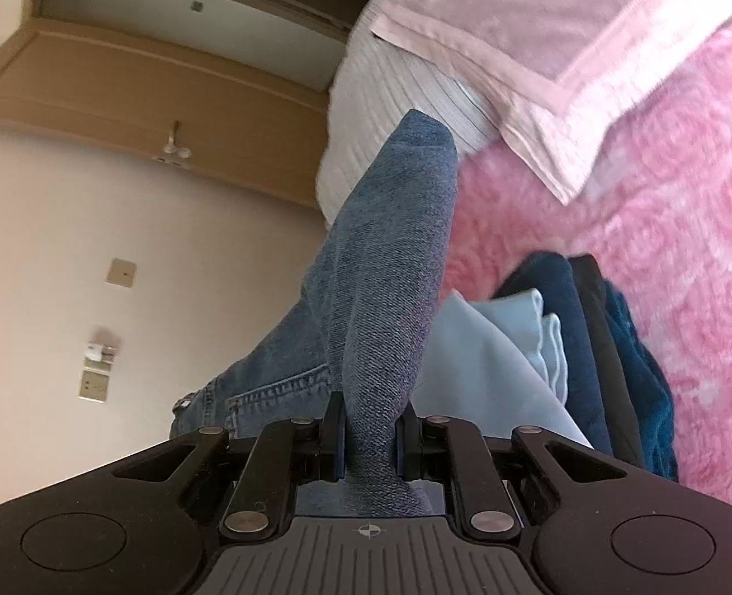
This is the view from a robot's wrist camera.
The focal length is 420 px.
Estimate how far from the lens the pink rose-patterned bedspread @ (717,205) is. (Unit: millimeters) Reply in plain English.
The pink rose-patterned bedspread @ (717,205) has a depth from the camera of 275 mm.

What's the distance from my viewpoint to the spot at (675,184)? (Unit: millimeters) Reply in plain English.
The distance between the lens and the spot at (675,184) is 317 mm.

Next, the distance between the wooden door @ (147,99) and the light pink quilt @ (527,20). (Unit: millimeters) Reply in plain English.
The wooden door @ (147,99) and the light pink quilt @ (527,20) are 1633 mm apart.

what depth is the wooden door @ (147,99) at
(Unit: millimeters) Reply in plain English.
From the lens, the wooden door @ (147,99) is about 1424 mm away.

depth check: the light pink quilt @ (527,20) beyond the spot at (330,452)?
yes

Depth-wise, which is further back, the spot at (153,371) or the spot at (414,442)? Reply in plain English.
Measured from the camera, the farther of the spot at (153,371) and the spot at (414,442) is the spot at (153,371).

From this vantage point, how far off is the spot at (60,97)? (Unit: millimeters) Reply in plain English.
The camera sees the spot at (60,97) at a depth of 1213 mm.

